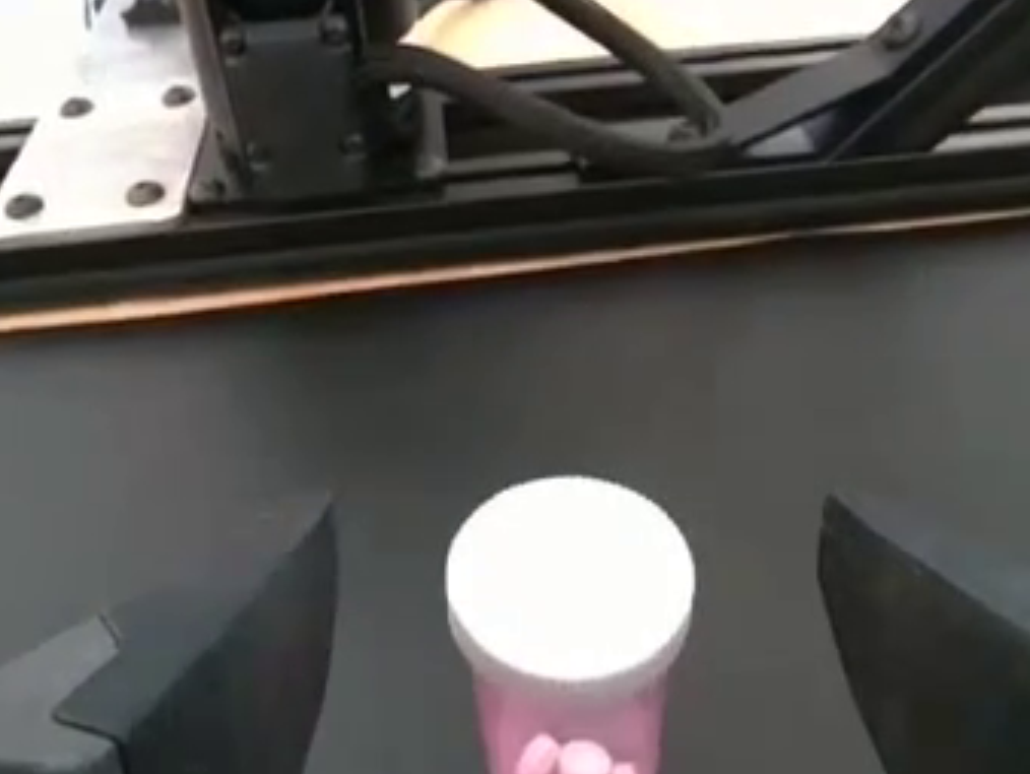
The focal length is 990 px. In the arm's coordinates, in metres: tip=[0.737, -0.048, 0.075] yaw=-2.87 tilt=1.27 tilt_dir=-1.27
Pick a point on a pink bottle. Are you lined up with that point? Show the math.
Pink bottle: pixel (565, 674)
Where the gripper would land if lowered vertically: (571, 550)
Offset right in the image ~ -0.001 m
Offset up in the image ~ -0.016 m
Image right, in the arm's axes = (cos(yaw), sin(yaw)) = (cos(-2.87), sin(-2.87)) = (-0.963, -0.268)
Image up, in the arm's axes = (-sin(yaw), cos(yaw)) = (0.268, -0.963)
Move = offset right * image right + offset up * image up = -0.001 * (-0.963, -0.268) + (-0.016) * (0.268, -0.963) = (-0.003, 0.016) m
Goal = tip + move = (0.737, -0.048) + (-0.003, 0.016) = (0.734, -0.032) m
Length of the move = sqrt((-0.003)**2 + 0.016**2) = 0.016 m
Lined up (within 0.02 m)? 0.016 < 0.02, so yes
